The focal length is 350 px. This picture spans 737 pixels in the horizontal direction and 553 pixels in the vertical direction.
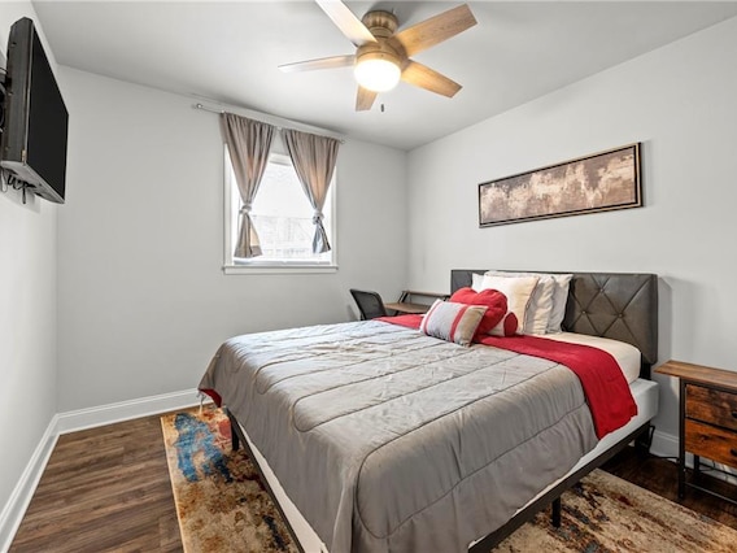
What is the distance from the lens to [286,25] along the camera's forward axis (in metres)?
2.20

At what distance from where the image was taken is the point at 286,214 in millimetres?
3790

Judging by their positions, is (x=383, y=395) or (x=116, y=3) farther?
(x=116, y=3)

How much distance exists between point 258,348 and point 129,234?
1.74m

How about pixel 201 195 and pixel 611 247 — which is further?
pixel 201 195

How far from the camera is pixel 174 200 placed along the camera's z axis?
3.12 meters

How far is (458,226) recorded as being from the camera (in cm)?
393

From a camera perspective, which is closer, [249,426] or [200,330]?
[249,426]

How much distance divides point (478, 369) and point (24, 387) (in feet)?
8.20

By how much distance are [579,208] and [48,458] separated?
4233 millimetres

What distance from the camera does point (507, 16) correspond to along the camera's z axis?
6.93 feet

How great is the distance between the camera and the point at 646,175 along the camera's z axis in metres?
2.45

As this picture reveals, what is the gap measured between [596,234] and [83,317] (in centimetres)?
413

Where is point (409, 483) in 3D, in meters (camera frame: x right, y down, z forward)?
(0.12, 0.61, 1.02)

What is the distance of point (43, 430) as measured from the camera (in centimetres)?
234

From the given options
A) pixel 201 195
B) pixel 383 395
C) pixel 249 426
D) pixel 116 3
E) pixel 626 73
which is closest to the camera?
pixel 383 395

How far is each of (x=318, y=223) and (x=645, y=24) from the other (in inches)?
119

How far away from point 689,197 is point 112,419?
4.56 metres

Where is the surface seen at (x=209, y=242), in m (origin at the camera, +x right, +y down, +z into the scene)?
(-1.51, -0.32, 3.29)

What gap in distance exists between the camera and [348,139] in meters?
4.14

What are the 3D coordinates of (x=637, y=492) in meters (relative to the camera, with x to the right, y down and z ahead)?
(1.52, 1.22, 1.94)

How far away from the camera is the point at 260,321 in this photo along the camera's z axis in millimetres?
3557

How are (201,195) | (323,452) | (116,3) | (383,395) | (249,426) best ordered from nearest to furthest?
(323,452) < (383,395) < (249,426) < (116,3) < (201,195)
